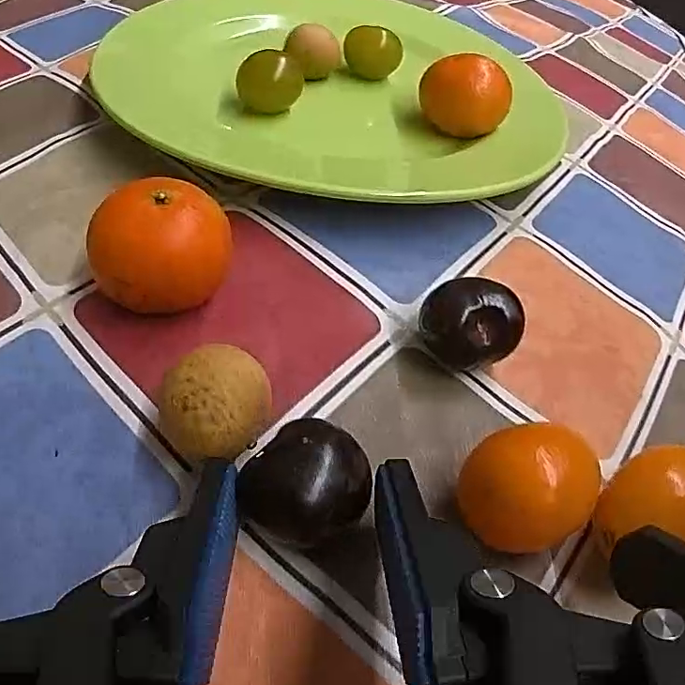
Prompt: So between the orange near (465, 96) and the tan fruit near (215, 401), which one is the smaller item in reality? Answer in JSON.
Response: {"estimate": "tan fruit"}

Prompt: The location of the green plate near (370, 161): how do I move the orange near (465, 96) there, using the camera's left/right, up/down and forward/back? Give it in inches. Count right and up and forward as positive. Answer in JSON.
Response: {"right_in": -1.6, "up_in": -1.3, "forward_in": -0.6}

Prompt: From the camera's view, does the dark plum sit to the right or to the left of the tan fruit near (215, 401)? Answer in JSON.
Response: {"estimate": "right"}

